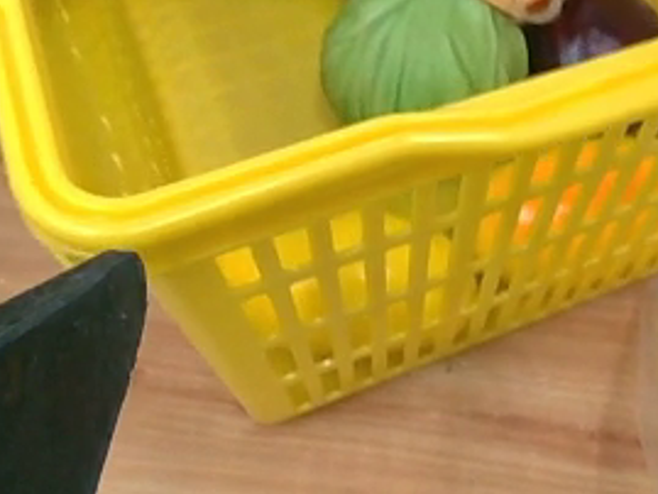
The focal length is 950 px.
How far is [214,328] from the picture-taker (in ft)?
0.988

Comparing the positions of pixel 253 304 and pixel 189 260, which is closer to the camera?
pixel 189 260

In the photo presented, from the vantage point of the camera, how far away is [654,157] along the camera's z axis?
309mm

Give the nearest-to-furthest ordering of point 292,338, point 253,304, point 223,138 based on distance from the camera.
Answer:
point 253,304 → point 292,338 → point 223,138

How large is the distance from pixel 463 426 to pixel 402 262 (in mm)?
143

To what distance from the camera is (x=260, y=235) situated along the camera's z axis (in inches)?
8.90

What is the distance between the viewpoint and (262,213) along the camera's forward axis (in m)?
0.216

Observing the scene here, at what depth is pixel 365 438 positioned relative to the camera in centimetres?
43.3

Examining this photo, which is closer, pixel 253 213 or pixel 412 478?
pixel 253 213

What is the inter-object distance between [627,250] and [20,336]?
0.321 meters

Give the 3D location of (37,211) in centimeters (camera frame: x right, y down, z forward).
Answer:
(-6.1, -0.8, 21.0)

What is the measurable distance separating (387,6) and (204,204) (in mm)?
259

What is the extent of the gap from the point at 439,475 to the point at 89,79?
22.8cm

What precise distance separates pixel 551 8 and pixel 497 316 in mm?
142

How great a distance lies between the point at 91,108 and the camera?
28.7cm

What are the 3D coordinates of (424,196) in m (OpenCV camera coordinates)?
(0.027, -0.014, 0.263)

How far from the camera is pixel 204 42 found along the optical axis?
21.34 inches

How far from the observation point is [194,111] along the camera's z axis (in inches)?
20.43

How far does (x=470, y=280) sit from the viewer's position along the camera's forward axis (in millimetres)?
353

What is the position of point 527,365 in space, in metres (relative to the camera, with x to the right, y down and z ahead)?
(0.093, 0.055, 0.444)

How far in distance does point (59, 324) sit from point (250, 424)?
0.321 m

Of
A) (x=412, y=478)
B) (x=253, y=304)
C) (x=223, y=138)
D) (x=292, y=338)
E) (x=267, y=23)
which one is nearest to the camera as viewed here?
(x=253, y=304)
